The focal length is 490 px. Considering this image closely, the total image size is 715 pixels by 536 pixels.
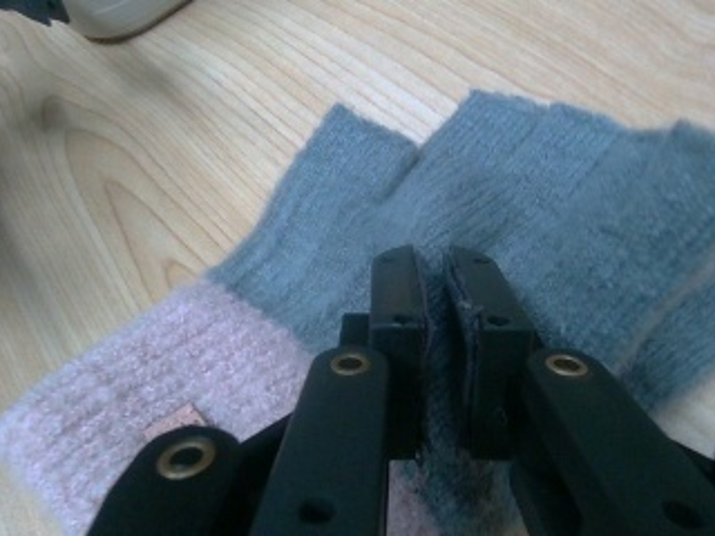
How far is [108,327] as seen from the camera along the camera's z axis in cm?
15.4

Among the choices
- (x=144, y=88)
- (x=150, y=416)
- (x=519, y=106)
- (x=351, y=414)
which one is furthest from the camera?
(x=144, y=88)

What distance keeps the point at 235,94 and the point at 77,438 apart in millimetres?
133

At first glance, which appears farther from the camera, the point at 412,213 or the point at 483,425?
the point at 412,213

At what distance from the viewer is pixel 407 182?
0.14m

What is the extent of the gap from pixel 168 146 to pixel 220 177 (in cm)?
3.0

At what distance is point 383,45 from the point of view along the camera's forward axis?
0.19 m

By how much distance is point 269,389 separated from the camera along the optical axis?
11.3 cm

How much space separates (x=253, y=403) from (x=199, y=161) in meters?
0.10

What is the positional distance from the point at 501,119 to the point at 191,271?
10.8 cm

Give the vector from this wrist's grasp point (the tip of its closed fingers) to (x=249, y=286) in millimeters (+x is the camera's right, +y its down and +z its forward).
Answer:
(-45, -1, 27)

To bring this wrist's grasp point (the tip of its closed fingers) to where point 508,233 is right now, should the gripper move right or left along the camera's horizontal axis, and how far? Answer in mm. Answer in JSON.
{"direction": "right", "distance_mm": 23}

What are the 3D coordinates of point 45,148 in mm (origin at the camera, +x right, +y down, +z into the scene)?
(-125, -48, 201)

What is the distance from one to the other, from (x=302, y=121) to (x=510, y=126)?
0.246 ft

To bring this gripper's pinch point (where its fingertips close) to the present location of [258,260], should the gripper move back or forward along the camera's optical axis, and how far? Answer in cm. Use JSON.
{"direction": "forward", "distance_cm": 3.3}

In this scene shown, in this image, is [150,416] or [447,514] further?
[150,416]

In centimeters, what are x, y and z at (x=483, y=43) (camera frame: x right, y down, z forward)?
(4.7, -8.3, 17.7)

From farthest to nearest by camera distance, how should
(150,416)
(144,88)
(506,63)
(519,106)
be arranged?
(144,88), (506,63), (519,106), (150,416)

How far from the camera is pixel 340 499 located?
4.9cm

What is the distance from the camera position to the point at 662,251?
93 mm

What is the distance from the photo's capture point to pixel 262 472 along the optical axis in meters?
0.06

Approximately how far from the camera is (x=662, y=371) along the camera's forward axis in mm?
93

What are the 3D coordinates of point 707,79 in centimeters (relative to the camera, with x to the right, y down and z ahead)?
(11.2, -6.1, 14.9)

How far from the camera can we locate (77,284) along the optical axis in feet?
0.54

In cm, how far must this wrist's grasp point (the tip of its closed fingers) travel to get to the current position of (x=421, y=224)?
2.5

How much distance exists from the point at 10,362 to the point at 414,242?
5.20 inches

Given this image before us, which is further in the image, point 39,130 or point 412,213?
point 39,130
